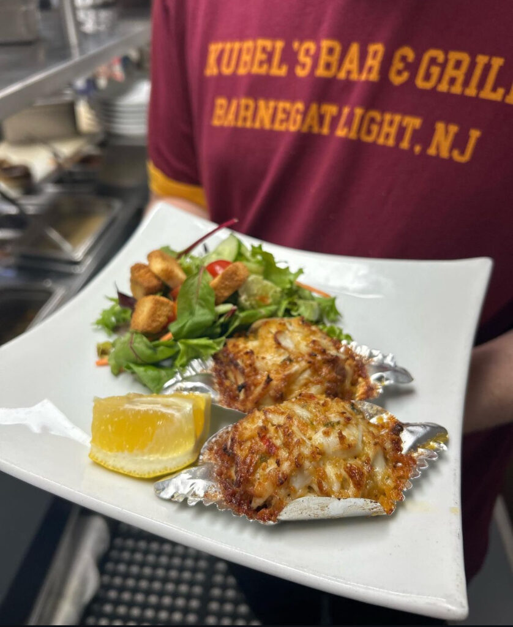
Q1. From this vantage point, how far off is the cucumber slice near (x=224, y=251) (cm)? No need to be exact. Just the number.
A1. 42

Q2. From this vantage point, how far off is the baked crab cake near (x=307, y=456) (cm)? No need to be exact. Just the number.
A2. 31

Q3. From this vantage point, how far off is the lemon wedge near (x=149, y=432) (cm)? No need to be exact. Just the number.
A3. 32

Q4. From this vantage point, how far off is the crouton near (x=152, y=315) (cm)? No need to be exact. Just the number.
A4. 38

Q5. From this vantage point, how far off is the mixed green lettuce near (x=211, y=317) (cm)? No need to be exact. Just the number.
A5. 38

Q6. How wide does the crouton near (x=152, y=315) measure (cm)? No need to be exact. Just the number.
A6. 2

